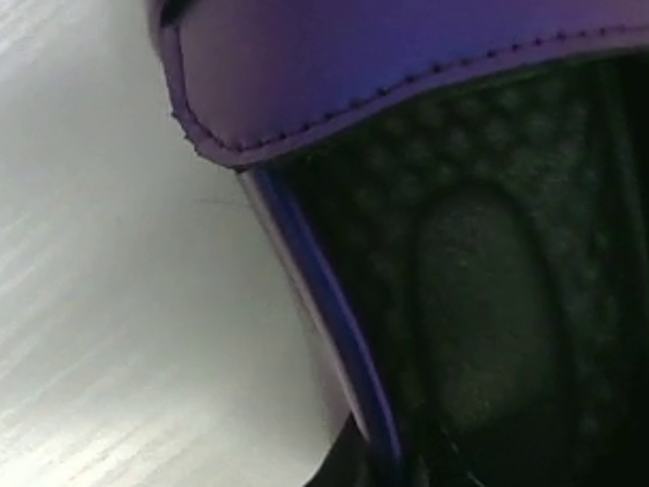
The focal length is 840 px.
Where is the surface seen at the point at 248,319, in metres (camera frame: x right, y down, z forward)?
(-0.017, 0.017, 0.192)

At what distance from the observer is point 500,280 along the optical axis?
170 millimetres

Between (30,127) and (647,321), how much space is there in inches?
5.07

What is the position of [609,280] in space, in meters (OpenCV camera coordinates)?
(0.058, 0.008, 0.167)

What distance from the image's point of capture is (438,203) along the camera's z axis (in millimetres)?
170

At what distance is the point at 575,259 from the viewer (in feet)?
0.55

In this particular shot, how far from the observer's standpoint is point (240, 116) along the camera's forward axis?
9.1cm

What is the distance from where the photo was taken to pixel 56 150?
0.17 m

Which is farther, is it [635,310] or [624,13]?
[635,310]

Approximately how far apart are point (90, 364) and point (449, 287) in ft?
0.26

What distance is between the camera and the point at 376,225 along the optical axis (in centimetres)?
17.0

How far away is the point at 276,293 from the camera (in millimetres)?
193

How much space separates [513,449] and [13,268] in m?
0.11

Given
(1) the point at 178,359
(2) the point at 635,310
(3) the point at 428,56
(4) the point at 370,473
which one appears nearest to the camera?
(3) the point at 428,56

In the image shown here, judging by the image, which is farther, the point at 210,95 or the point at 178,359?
the point at 178,359

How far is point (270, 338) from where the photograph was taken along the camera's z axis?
0.19m

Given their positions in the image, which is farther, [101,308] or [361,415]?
[101,308]

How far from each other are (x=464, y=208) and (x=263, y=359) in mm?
60

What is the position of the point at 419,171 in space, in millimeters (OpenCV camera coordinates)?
(19, -14, 170)

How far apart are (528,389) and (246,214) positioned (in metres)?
0.07

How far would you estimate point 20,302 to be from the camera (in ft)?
0.57

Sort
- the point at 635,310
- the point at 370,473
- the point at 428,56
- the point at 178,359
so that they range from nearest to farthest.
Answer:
the point at 428,56 < the point at 370,473 < the point at 635,310 < the point at 178,359
